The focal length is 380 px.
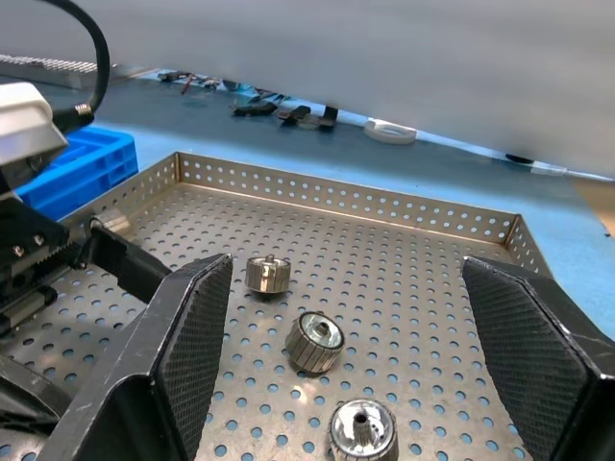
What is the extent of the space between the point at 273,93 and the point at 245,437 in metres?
0.816

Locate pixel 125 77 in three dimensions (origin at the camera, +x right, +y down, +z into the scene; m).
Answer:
(-0.431, -0.386, 0.937)

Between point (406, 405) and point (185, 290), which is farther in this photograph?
point (406, 405)

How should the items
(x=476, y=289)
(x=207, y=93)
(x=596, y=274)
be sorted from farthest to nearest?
(x=207, y=93) > (x=596, y=274) > (x=476, y=289)

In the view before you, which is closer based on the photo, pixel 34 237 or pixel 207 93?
pixel 34 237

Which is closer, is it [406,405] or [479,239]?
[406,405]

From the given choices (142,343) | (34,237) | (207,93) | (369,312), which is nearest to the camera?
(142,343)

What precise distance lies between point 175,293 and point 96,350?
21.7 cm

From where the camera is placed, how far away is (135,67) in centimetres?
93.2

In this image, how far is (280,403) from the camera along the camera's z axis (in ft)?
0.751

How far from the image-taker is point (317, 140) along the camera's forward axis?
67.1 cm

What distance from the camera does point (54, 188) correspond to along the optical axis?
323 millimetres

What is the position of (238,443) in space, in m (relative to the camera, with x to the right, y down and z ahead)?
(-0.032, 0.117, 0.206)

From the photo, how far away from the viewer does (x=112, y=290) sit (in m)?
0.300

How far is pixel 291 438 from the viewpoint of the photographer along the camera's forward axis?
211 mm

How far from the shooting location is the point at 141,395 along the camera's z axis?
0.191 feet

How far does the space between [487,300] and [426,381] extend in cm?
18.6

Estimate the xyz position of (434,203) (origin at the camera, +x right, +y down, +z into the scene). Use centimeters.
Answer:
(15.0, -3.1, 41.2)

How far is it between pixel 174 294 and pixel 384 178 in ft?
1.650

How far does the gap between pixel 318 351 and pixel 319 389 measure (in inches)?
1.01

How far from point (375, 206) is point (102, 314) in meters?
0.293

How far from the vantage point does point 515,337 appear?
0.254 ft

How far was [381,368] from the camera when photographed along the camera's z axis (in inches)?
10.12
